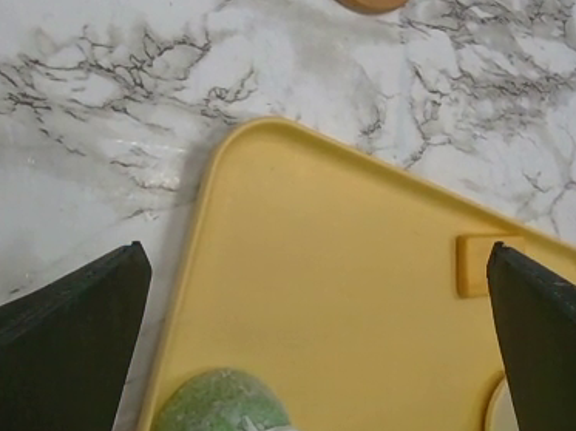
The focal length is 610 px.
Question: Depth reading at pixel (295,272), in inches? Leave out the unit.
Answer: 11.4

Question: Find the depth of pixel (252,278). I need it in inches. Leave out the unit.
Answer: 10.9

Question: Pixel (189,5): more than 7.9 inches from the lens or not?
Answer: yes

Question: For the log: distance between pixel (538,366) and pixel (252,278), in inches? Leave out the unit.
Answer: 7.0

